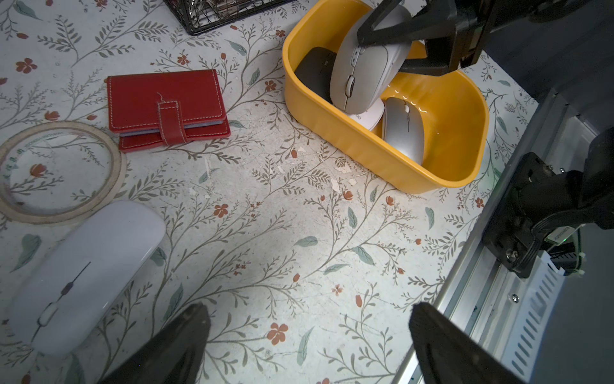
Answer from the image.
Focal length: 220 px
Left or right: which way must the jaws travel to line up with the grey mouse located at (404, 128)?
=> Confirmed: right.
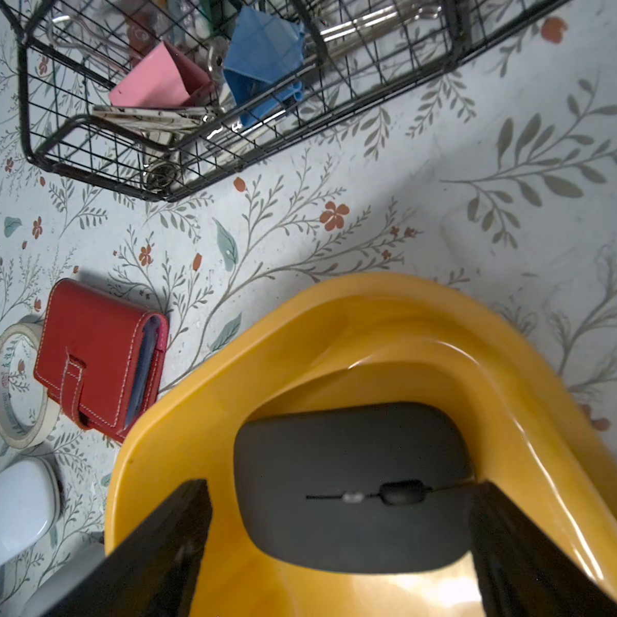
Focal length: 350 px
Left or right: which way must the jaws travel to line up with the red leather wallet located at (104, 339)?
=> Confirmed: left.
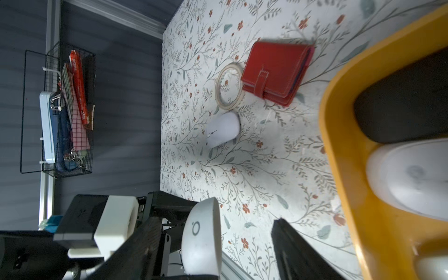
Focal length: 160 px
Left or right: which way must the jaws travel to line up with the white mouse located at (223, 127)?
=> Confirmed: right.
